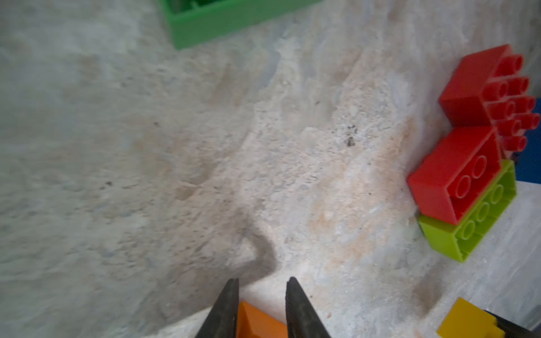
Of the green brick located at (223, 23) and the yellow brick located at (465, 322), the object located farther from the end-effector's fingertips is the yellow brick.
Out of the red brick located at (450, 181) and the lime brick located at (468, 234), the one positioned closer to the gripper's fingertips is the red brick.
